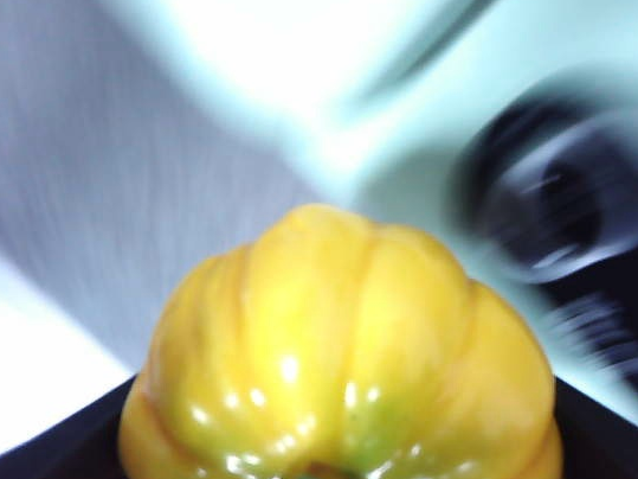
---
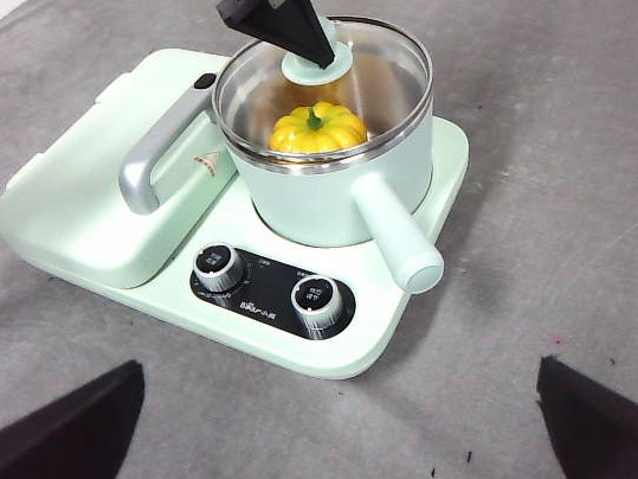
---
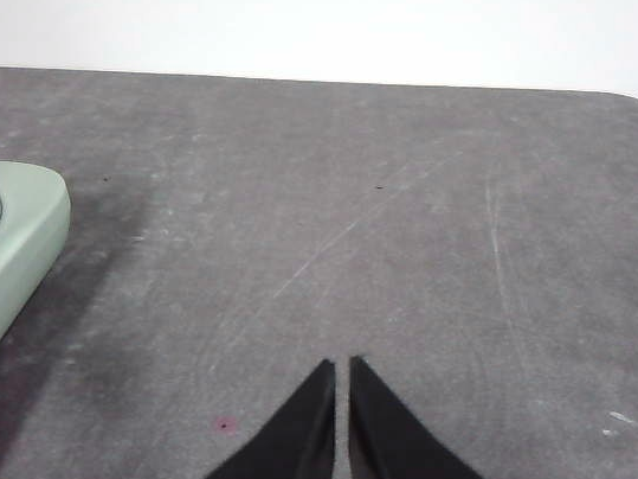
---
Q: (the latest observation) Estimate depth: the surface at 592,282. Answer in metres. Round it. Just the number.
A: 0.35
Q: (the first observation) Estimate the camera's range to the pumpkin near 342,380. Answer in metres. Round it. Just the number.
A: 0.07
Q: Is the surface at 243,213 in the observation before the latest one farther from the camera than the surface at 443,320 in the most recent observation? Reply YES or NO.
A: YES
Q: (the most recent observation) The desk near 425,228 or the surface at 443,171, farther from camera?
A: surface at 443,171
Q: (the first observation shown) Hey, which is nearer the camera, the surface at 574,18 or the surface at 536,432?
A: surface at 536,432
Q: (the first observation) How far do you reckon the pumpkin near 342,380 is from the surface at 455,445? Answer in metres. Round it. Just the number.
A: 0.02
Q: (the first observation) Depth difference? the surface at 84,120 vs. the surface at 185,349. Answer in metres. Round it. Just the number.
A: 0.14
